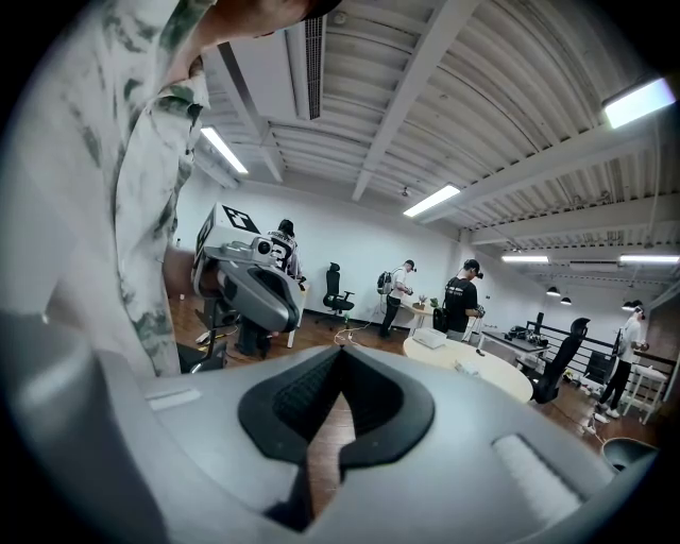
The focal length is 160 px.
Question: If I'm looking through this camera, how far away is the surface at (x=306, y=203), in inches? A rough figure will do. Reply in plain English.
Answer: From the viewpoint of this photo, the surface at (x=306, y=203) is 129 inches away.

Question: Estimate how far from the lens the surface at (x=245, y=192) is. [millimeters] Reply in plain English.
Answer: The surface at (x=245, y=192) lies at roughly 3142 millimeters from the camera.

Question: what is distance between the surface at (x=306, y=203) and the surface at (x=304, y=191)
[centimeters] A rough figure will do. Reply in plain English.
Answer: The surface at (x=304, y=191) lies at a distance from the surface at (x=306, y=203) of about 25 centimeters.

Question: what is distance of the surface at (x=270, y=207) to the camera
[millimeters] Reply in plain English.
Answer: The surface at (x=270, y=207) sits 3210 millimeters from the camera.

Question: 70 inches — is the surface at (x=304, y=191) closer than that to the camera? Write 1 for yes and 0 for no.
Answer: 0

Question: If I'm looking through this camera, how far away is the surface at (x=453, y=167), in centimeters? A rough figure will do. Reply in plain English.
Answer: The camera sees the surface at (x=453, y=167) at a depth of 182 centimeters.

